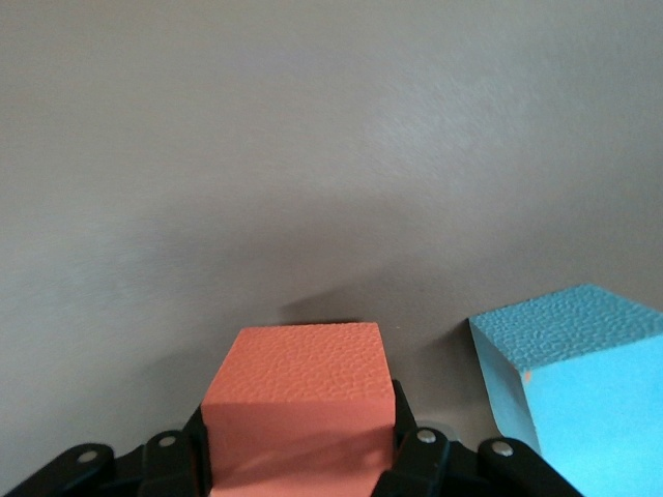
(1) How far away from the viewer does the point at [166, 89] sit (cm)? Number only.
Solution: 18.0
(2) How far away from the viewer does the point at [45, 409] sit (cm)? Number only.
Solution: 20.7
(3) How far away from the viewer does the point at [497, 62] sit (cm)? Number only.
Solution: 17.3
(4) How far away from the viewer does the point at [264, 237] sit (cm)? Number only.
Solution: 18.9
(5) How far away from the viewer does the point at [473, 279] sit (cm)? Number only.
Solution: 19.0
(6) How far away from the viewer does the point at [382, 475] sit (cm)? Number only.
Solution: 9.0
